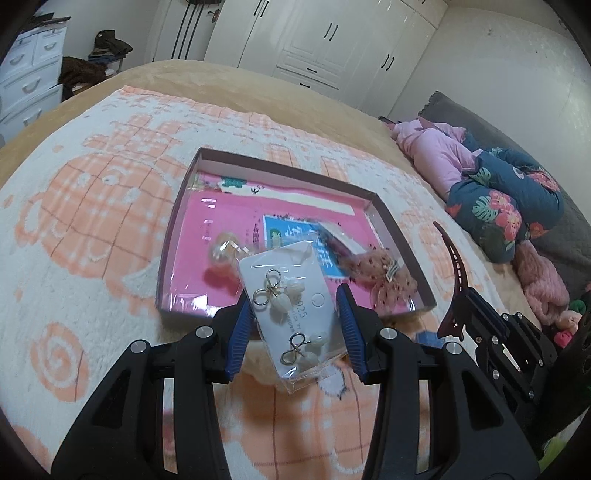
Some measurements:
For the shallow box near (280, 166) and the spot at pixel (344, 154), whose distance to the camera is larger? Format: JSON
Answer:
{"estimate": "spot at pixel (344, 154)"}
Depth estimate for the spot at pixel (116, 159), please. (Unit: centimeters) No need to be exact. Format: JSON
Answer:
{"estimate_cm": 23}
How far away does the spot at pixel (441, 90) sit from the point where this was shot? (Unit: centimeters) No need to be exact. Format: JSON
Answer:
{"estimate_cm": 171}
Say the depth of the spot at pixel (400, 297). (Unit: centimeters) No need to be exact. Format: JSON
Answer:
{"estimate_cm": 25}
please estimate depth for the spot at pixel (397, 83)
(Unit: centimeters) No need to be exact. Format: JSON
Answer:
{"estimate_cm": 219}
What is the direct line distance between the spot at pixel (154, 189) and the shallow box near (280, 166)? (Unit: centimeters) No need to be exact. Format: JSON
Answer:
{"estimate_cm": 18}
